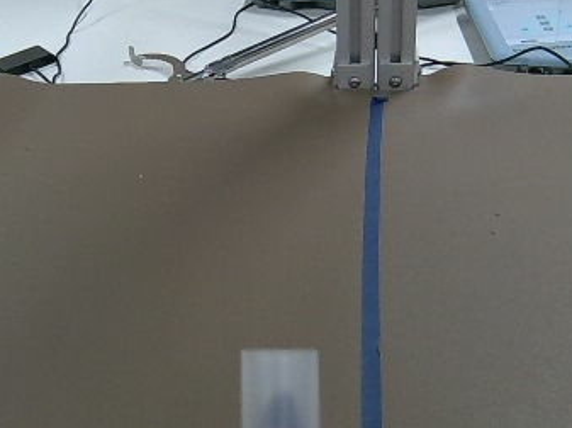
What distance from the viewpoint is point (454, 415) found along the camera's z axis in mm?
391

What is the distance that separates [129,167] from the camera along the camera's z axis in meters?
0.591

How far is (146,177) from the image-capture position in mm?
578

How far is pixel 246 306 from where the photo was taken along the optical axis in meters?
0.459

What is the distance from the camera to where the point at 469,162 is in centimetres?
56.9

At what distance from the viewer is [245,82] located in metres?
0.689

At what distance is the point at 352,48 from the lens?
2.082 feet

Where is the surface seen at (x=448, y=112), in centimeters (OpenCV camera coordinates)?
(12.7, -7.9, 62.5)

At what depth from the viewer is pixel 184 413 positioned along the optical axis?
39.8 cm

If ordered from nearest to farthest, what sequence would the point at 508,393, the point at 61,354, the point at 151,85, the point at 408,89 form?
the point at 508,393 → the point at 61,354 → the point at 408,89 → the point at 151,85

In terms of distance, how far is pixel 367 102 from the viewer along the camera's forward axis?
0.644 meters

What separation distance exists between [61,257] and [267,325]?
15.3 cm

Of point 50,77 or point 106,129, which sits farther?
point 50,77

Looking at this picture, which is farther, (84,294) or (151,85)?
(151,85)

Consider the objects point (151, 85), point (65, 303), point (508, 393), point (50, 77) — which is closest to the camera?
point (508, 393)

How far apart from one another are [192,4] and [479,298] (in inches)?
31.83

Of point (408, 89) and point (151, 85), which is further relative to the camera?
point (151, 85)

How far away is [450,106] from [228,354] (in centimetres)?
30.6

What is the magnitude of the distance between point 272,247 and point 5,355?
17.5 cm

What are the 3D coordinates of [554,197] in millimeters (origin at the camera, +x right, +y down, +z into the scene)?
(174, -11, 529)

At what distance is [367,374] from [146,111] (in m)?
0.341

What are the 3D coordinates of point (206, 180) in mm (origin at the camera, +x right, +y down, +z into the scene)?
(-58, -24, 569)

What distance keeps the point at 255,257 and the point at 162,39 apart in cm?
62.6
